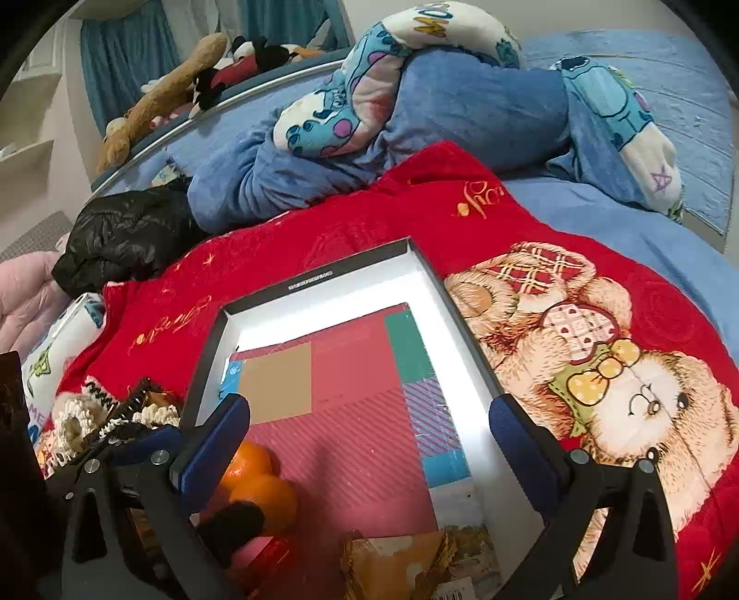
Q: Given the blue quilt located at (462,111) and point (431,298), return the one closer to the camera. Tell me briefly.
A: It looks like point (431,298) is nearer.
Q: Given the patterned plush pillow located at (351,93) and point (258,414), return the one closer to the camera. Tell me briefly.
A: It looks like point (258,414) is nearer.
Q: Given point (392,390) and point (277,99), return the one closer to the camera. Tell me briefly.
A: It looks like point (392,390) is nearer.
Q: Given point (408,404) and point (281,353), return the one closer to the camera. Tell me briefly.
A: It looks like point (408,404) is nearer.
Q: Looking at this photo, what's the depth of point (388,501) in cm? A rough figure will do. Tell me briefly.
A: 13 centimetres from the camera.
